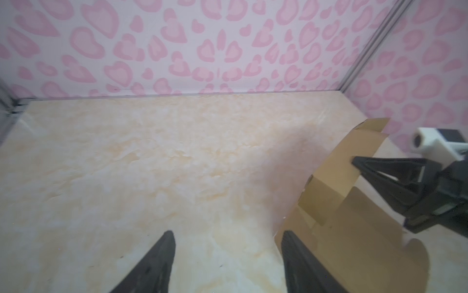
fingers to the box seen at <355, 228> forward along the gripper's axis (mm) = 186
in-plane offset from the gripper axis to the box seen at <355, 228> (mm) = right by 289; down by 231
